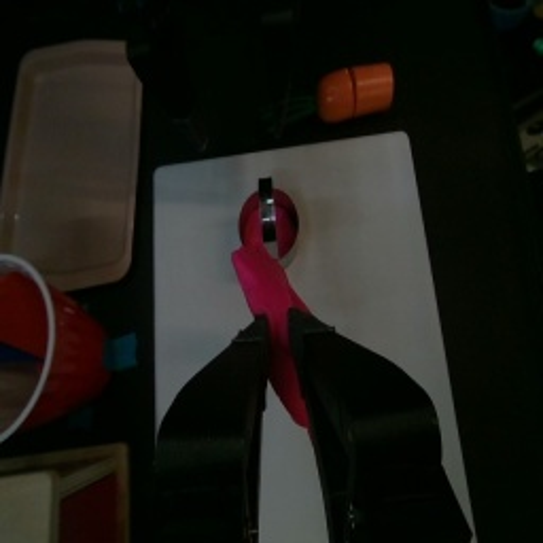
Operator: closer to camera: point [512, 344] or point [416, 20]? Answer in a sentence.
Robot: Comparing point [512, 344] with point [416, 20], the nearer to the camera is point [512, 344].
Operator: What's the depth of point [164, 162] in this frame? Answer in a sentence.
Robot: The camera is separated from point [164, 162] by 0.338 m.
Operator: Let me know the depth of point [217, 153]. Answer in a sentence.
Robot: Point [217, 153] sits 0.337 m from the camera.
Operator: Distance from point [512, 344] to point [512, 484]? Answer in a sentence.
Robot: A string stretched from point [512, 484] to point [512, 344] would measure 0.089 m.
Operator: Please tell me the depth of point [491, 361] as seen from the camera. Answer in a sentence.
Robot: Point [491, 361] appears at a camera distance of 0.294 m.
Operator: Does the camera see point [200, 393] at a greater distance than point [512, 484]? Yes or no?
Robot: No.
